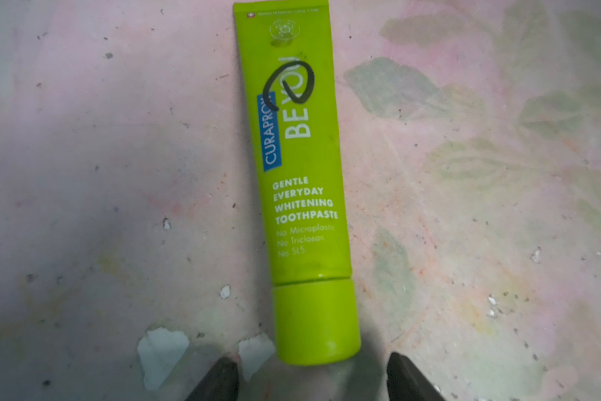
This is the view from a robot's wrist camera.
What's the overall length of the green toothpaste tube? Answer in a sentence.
Physically, the green toothpaste tube is about 0.132 meters in length.

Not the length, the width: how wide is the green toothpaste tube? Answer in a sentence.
A gripper closing on the green toothpaste tube needs an opening of about 0.031 meters.

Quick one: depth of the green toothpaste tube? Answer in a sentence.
The green toothpaste tube appears at a camera distance of 0.094 meters.

